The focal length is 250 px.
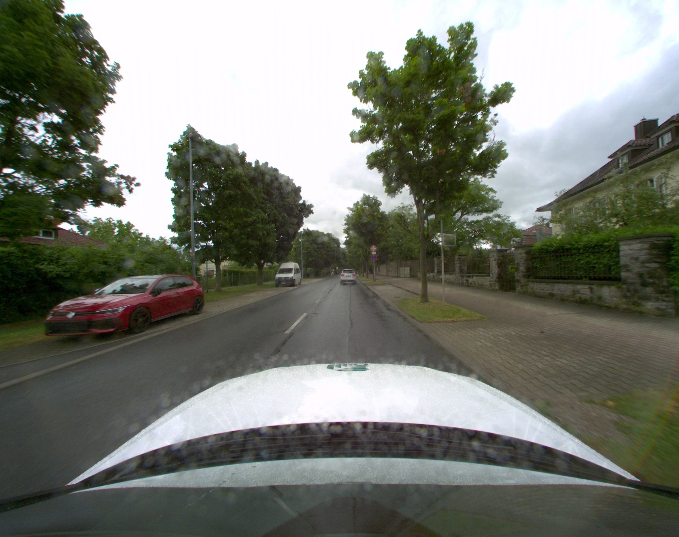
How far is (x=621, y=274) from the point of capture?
6789mm

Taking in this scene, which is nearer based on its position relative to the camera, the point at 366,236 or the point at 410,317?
the point at 410,317

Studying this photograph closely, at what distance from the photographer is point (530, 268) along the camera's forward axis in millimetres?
10365

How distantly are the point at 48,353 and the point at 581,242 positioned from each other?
1399 centimetres

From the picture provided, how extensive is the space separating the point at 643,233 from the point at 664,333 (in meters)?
2.88

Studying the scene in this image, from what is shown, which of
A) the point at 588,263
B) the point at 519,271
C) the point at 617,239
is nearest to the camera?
the point at 617,239

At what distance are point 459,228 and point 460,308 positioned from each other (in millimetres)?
16231

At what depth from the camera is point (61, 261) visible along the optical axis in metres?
9.68

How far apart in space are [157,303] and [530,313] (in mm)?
10406

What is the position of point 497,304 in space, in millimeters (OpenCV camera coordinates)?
(5221, 1260, 8646)

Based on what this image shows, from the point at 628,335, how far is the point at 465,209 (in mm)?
22955

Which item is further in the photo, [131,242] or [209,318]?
[131,242]

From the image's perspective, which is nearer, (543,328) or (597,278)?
(543,328)

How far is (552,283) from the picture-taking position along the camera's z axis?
29.9 feet

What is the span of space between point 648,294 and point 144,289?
14093mm

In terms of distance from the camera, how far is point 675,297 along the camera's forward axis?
19.9 ft

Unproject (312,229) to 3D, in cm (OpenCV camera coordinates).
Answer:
(-672, -773, 5371)

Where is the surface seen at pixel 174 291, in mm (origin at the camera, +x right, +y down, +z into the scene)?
(-5227, 761, 7829)

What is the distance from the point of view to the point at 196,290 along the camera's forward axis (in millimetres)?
9034

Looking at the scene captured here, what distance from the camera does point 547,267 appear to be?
965cm

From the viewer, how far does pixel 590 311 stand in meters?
6.95

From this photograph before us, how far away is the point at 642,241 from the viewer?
20.6 feet

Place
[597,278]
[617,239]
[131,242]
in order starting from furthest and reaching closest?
[131,242]
[597,278]
[617,239]
